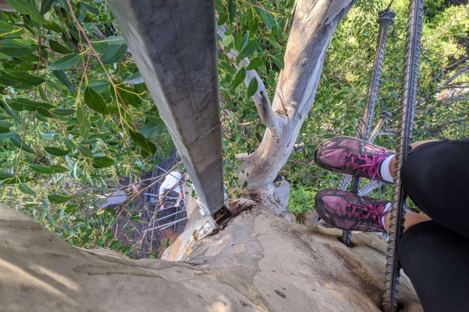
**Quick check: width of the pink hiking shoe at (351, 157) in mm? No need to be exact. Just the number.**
112

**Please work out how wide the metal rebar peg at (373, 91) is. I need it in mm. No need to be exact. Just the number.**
24

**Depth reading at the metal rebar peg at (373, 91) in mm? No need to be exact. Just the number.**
916

